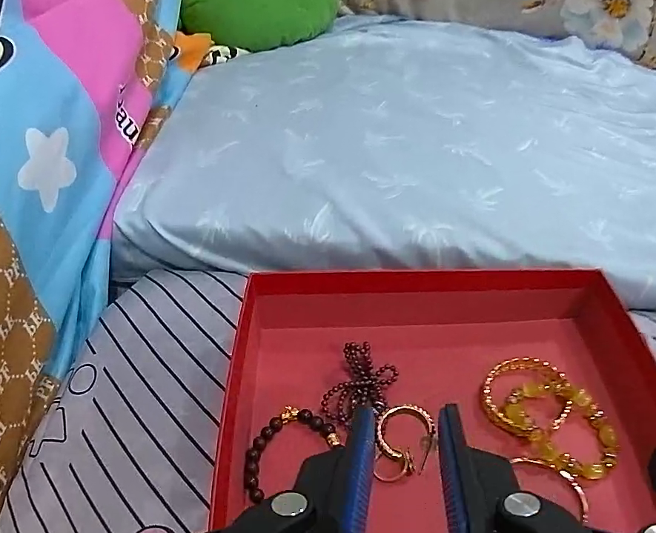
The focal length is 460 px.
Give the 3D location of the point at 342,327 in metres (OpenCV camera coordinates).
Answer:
(0.009, 0.040, 0.303)

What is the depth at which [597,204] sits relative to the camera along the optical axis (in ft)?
1.201

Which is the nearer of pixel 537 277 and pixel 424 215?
pixel 537 277

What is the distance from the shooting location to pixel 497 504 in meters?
0.072

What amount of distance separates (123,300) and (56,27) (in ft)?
0.814

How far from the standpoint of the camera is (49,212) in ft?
0.941

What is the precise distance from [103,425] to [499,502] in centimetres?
25.5

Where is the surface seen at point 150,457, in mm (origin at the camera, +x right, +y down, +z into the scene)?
(-106, 106, 234)

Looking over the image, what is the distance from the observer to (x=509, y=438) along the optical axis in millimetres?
232

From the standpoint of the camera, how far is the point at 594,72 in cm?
74.5

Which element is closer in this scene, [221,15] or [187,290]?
[187,290]

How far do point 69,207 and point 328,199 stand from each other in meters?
0.208

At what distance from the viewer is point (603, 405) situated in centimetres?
24.1

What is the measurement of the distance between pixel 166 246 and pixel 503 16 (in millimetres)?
899

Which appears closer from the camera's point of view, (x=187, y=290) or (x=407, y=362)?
(x=407, y=362)

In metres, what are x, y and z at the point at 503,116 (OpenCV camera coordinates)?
(0.213, -0.192, 0.519)

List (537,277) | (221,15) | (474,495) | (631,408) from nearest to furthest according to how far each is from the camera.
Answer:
1. (474,495)
2. (631,408)
3. (537,277)
4. (221,15)

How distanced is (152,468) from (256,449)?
64mm

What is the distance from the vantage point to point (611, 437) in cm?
21.5

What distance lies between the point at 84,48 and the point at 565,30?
0.965 meters

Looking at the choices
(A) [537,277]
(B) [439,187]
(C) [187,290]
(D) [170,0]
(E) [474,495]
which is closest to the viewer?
(E) [474,495]

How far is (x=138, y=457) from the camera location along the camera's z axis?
0.766 feet

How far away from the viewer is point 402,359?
0.281 m
